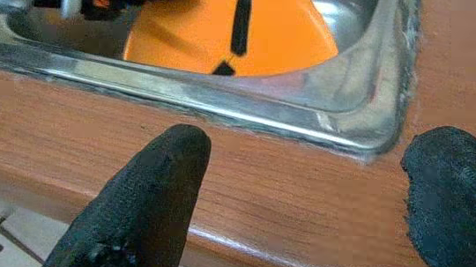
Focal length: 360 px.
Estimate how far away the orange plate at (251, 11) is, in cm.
36.8
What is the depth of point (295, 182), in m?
0.158
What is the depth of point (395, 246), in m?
0.137
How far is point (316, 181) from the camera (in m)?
0.157
